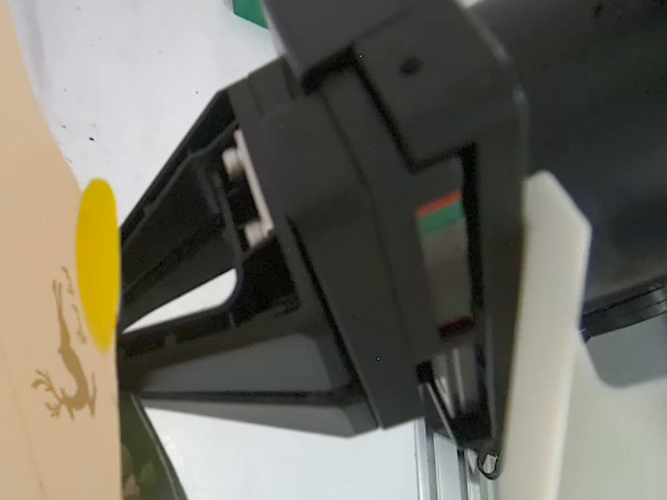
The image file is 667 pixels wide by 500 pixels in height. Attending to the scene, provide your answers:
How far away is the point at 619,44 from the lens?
11.4 centimetres

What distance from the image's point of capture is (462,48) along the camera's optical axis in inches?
3.45

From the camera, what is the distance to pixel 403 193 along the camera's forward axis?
0.088m

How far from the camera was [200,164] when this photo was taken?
0.428 ft

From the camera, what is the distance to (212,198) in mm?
133

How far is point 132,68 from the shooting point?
38.7 centimetres

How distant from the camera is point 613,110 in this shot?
111mm

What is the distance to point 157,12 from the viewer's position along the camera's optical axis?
430 millimetres

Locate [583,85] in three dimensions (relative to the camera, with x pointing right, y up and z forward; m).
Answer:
(0.035, 0.022, 0.112)

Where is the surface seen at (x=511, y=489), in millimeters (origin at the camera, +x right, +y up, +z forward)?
(22, -30, 89)

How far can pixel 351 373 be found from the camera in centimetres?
11.1

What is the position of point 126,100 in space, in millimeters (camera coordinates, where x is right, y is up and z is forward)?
(-130, 91, 370)
